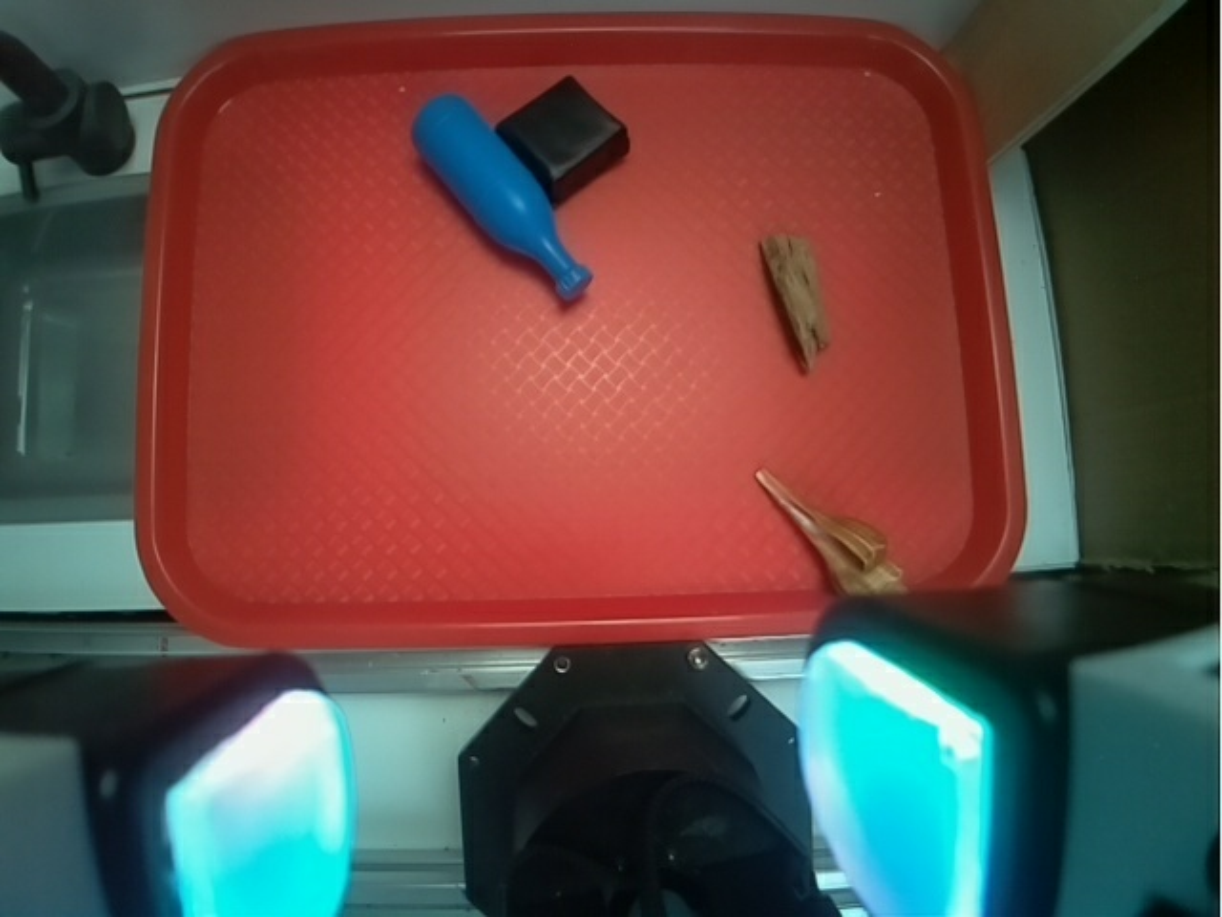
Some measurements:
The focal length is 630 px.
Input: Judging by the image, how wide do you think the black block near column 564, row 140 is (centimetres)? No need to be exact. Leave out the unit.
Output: 5
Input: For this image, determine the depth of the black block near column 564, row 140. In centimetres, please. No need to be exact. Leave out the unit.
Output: 29
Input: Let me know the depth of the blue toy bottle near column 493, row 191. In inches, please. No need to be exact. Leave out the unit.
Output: 11
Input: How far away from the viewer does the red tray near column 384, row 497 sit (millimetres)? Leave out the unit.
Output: 297
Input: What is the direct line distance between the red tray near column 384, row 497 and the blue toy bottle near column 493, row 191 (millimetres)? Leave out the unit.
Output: 150
